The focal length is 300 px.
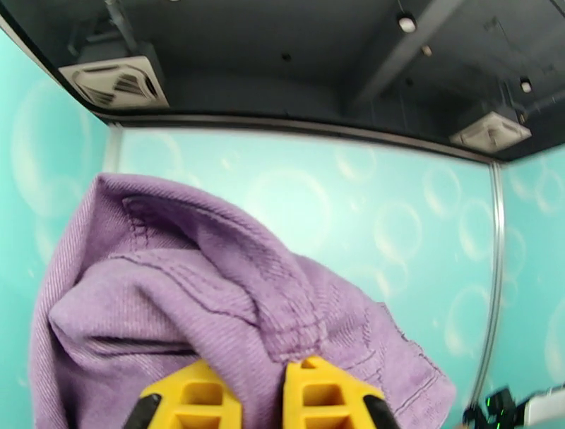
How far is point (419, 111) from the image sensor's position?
3182 mm

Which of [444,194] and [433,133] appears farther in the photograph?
[433,133]

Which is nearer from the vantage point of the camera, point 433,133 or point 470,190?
point 470,190

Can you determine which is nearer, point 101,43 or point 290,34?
point 101,43

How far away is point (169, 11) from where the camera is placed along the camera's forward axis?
1.983 meters

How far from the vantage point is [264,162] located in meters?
0.745

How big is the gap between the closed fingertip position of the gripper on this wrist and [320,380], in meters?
0.025

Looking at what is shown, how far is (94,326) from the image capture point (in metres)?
0.078

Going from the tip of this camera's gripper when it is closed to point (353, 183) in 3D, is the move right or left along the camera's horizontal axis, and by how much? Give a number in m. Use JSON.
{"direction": "right", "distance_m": 0.229}

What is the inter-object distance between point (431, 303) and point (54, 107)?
1045 millimetres

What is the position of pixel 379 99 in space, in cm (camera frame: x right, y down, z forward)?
(136.8, -140.5, 313.6)

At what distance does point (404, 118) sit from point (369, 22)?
4.579 ft

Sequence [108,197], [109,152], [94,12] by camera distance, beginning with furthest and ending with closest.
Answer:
[94,12], [109,152], [108,197]

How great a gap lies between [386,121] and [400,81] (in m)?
0.520

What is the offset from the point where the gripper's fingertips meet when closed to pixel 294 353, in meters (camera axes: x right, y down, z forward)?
(0.006, -0.010, -0.014)

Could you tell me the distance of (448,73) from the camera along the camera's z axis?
8.194 ft

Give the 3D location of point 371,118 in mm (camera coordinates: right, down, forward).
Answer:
(1214, -1114, 3079)

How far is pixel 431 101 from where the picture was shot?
309.6 centimetres

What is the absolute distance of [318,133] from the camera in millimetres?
2857

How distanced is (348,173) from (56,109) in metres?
0.703

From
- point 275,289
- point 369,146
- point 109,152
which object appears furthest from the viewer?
point 369,146

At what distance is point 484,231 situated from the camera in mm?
769

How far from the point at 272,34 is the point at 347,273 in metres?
2.470

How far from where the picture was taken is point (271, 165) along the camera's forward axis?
74.5 centimetres

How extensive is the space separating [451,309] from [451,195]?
353 mm

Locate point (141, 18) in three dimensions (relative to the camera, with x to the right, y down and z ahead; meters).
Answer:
(-1.102, -1.776, 2.007)

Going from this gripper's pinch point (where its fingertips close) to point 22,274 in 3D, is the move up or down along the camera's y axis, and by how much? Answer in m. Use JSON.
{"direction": "down", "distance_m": 0.049}
